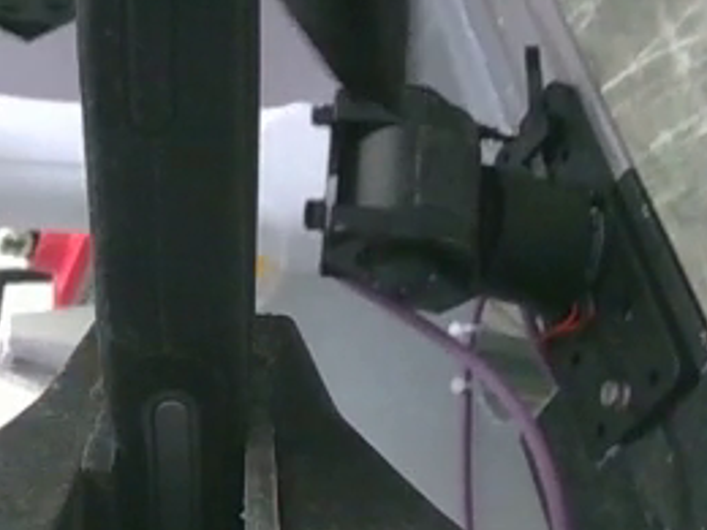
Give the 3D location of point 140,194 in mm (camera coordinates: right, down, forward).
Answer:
(-16, -5, 89)

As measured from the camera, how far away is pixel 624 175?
0.579 metres

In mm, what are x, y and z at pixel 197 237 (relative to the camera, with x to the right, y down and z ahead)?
(-12, -2, 90)

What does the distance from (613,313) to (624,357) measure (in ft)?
0.072

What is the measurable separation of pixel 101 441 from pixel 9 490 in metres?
0.012

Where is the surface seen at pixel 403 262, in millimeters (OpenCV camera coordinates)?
(20, -2, 511)

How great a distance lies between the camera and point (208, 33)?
0.085 metres

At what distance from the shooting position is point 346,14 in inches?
5.23

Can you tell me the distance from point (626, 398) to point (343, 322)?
32.6 centimetres

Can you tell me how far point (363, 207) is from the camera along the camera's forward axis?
1.640ft

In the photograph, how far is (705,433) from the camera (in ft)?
1.629

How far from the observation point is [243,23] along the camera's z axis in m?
0.085

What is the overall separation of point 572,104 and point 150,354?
54.8 cm

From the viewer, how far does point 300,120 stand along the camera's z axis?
20.03 inches

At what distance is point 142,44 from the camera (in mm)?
84

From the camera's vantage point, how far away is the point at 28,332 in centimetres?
90.4
